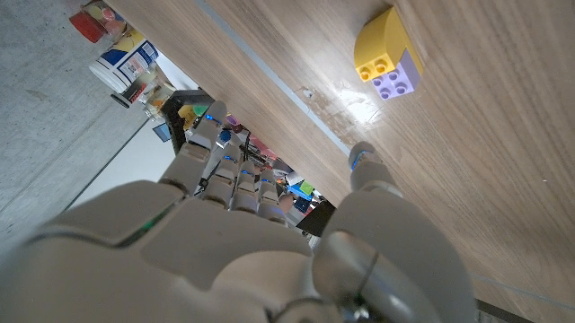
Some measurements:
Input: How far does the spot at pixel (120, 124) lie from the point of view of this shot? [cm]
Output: 153.3
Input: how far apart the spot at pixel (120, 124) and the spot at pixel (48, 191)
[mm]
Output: 574
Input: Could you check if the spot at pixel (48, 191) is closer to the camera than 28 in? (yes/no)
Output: no
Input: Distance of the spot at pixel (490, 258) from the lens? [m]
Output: 0.396
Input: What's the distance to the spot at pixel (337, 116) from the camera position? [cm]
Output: 31.3
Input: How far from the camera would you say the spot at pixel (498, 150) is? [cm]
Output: 21.4
